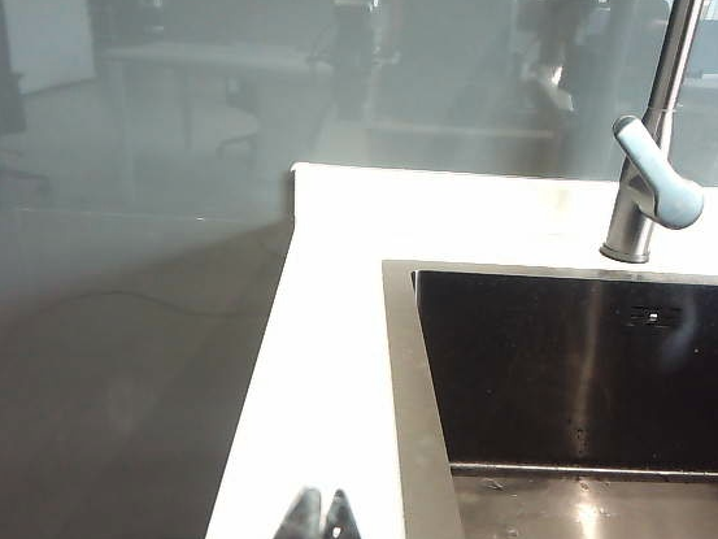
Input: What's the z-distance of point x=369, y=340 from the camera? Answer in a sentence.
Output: From the lens, point x=369, y=340 is about 37.7 centimetres away.
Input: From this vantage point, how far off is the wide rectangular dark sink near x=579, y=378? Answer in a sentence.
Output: The depth of the wide rectangular dark sink near x=579, y=378 is 53.6 centimetres.
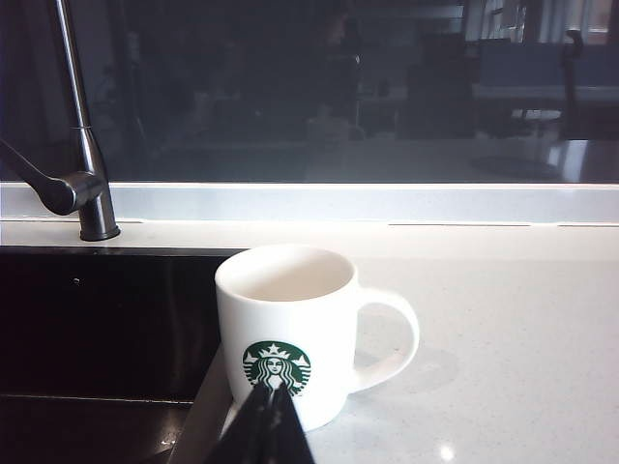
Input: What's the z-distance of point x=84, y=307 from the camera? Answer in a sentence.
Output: From the lens, point x=84, y=307 is about 46.8 centimetres away.
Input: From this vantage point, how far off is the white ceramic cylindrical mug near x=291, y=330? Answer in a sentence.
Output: The depth of the white ceramic cylindrical mug near x=291, y=330 is 22.9 centimetres.
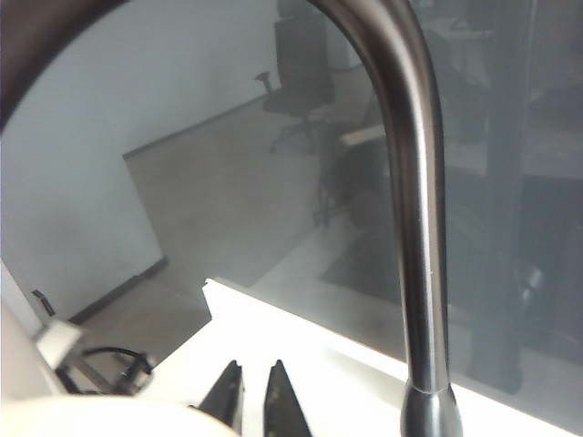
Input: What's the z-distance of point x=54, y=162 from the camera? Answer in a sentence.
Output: From the lens, point x=54, y=162 is about 70.8 centimetres away.
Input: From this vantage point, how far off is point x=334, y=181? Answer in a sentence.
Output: The depth of point x=334, y=181 is 32.0 centimetres.
